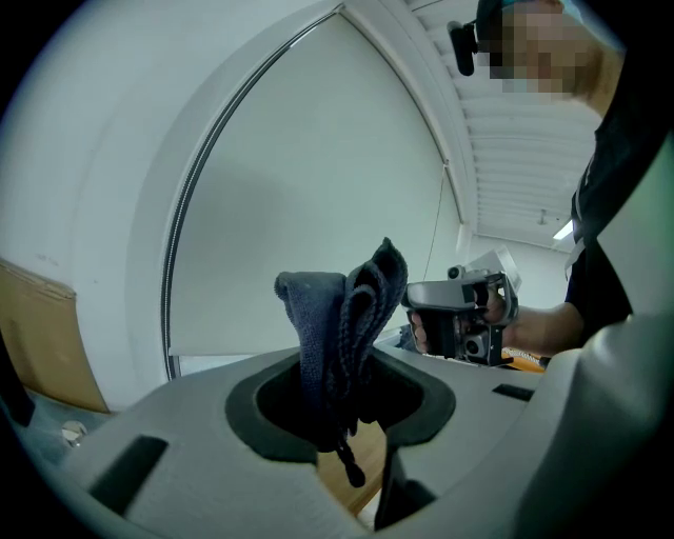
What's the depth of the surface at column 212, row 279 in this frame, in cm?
36.9 cm
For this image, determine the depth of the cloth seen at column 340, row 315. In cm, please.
8.6 cm
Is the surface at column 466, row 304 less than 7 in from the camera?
yes
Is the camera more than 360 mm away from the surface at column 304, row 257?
yes
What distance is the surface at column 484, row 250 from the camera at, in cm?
283.8 cm
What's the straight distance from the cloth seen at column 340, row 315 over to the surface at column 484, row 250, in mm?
4346 mm
